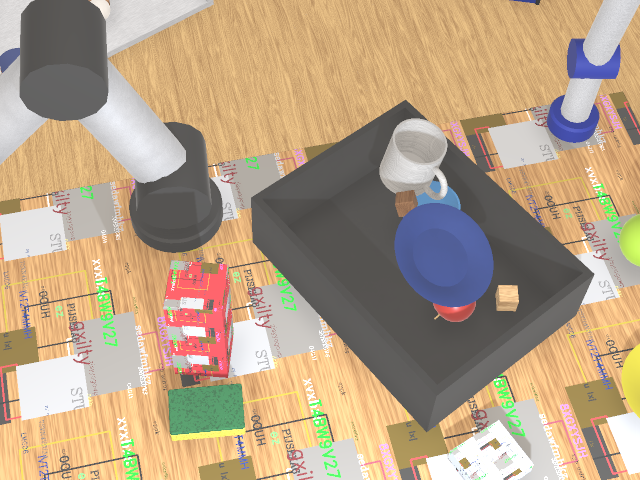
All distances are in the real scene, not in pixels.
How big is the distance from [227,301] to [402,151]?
1.279ft

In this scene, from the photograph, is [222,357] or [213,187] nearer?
[222,357]

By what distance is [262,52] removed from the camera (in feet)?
9.217

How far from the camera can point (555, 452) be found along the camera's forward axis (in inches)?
61.19

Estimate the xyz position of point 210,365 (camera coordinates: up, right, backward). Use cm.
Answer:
(-17.6, -15.3, -157.1)

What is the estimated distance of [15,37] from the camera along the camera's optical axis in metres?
2.790

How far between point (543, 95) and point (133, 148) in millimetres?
1486

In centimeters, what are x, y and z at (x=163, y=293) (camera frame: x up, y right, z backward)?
(-8.0, -23.3, -167.3)

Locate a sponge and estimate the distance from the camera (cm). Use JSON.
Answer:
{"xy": [206, 412], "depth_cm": 154.3}

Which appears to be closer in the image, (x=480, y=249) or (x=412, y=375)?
(x=412, y=375)

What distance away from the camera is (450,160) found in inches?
66.95

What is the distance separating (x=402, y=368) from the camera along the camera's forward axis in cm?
150.8

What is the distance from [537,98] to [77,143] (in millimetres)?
1116

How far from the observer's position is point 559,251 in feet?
5.223

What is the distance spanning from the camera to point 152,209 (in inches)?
63.98

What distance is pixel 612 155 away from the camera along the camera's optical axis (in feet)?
6.028

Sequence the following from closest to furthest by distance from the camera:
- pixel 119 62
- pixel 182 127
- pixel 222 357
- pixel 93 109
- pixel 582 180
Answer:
pixel 93 109, pixel 222 357, pixel 182 127, pixel 582 180, pixel 119 62

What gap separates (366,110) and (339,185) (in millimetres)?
986

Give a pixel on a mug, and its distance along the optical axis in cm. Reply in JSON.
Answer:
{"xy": [417, 148], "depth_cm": 169.8}
